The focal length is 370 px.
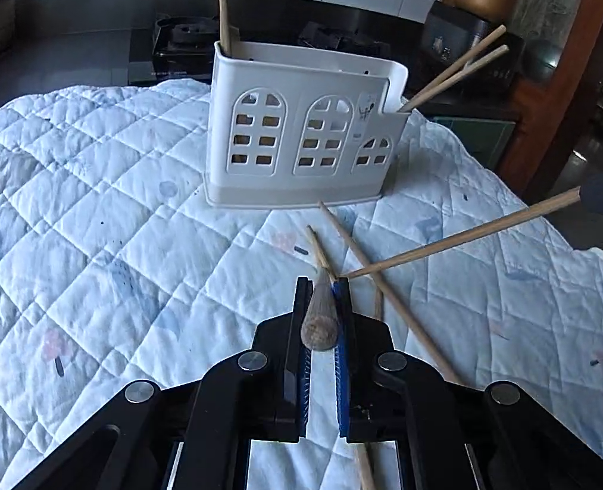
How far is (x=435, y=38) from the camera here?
3.064ft

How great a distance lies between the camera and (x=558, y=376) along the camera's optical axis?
0.26 meters

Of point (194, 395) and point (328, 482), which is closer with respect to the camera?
point (194, 395)

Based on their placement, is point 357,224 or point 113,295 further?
point 357,224

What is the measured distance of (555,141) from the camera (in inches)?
37.21

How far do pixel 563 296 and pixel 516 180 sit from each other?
0.91 m

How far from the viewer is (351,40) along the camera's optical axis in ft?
2.88

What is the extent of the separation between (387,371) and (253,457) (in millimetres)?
153

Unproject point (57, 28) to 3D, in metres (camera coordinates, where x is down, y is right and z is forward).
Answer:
(-0.561, -0.697, 0.717)

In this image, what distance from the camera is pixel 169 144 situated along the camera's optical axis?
402 millimetres

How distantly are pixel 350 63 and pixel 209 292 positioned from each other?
0.26 meters

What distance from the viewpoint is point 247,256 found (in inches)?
12.06

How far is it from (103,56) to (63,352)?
69.5cm

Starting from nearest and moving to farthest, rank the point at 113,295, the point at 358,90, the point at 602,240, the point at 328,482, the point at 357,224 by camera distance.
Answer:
the point at 328,482
the point at 113,295
the point at 358,90
the point at 357,224
the point at 602,240

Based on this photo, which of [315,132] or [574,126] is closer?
[315,132]

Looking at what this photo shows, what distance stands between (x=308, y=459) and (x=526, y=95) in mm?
1218

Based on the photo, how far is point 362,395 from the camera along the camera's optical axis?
78 mm

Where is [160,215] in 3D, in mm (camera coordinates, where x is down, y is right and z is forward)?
(-25, -130, 320)

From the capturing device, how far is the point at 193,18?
0.78 metres

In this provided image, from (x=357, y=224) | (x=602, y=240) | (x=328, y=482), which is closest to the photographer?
(x=328, y=482)

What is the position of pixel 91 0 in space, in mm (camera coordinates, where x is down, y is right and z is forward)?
(-635, -595, 712)

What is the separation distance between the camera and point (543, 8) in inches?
33.04

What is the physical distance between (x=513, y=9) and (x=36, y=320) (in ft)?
4.09
